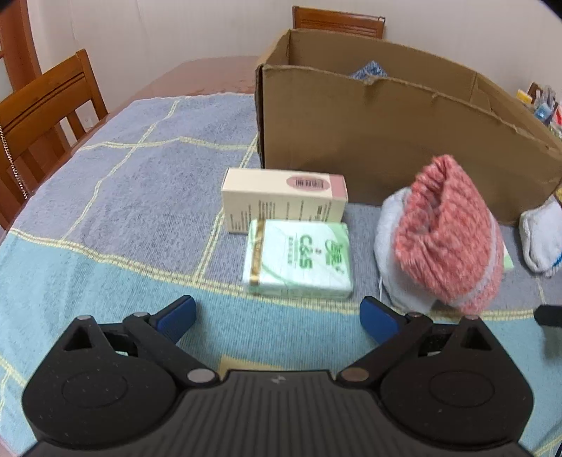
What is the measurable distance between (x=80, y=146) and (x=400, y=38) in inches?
48.47

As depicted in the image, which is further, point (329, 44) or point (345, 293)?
point (329, 44)

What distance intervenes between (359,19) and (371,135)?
105.7 cm

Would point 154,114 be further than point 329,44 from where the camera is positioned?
Yes

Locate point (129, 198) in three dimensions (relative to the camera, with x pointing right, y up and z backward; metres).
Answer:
(-0.135, 0.035, -0.209)

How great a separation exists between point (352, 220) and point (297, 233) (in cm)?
5.8

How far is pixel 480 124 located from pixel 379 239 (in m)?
0.108

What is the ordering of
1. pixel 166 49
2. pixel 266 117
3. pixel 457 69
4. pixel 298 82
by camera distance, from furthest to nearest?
pixel 166 49
pixel 457 69
pixel 266 117
pixel 298 82

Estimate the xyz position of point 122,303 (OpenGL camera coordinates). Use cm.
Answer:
(-10.4, -4.4, -14.9)

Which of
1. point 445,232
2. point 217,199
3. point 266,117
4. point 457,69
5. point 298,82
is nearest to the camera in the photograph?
point 445,232

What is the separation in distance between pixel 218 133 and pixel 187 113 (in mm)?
87

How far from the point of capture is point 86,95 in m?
0.482

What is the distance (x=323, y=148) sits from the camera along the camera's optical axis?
0.550ft

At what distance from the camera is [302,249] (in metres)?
0.155

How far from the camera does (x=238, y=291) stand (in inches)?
6.33

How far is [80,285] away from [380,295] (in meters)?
0.214

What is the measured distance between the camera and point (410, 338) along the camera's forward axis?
0.075 m

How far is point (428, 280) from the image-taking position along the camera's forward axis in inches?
4.26

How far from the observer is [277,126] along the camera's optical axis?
160mm

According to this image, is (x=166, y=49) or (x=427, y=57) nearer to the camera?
(x=427, y=57)

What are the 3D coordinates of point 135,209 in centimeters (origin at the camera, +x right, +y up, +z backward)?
(-12.3, 2.3, -20.1)

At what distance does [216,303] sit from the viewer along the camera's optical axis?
15.5cm

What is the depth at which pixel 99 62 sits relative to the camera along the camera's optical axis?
97.3 cm
